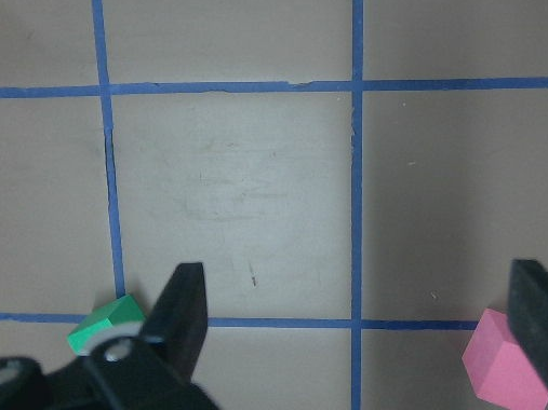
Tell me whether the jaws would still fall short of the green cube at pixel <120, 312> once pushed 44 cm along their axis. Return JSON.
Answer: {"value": false}
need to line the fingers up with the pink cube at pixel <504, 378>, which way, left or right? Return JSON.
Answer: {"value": "right"}
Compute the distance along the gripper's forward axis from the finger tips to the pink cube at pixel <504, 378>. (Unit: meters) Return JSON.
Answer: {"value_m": 0.243}
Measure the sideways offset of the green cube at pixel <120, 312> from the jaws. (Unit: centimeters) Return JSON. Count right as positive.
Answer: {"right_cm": -21.3}
